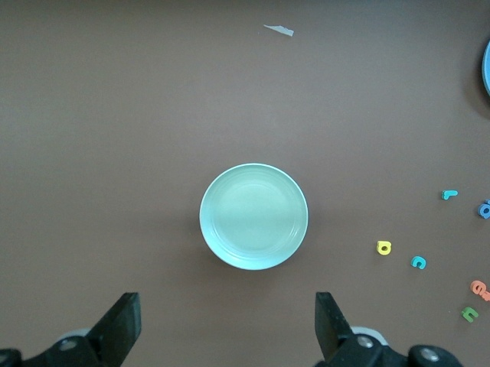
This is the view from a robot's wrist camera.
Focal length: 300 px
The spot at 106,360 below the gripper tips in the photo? yes
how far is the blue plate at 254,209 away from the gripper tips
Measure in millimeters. 398
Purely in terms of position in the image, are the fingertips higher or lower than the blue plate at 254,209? lower
